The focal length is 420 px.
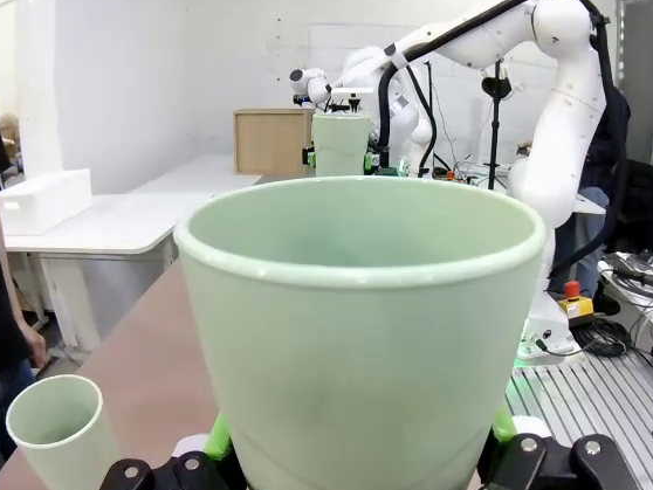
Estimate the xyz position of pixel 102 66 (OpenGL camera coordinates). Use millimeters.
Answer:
(-1176, 954, -1885)

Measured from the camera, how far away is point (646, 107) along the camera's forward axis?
8.824 feet

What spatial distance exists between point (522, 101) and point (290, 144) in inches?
89.78

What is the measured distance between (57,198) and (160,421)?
1.156m

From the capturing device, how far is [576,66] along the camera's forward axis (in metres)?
0.603

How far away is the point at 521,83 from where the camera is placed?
326.1cm

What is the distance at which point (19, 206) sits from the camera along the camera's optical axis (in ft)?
3.805

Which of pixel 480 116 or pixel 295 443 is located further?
pixel 480 116

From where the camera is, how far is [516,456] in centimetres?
8.3

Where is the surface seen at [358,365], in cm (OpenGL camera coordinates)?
(0.5, -1.8, -6.2)

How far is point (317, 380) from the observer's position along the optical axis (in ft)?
0.211

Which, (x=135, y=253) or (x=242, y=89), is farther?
(x=242, y=89)

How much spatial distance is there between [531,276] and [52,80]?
2.031m

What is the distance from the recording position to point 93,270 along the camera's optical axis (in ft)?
6.409

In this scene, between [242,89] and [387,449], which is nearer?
[387,449]

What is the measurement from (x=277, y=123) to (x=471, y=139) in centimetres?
174.4

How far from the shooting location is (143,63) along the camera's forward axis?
236.1 cm
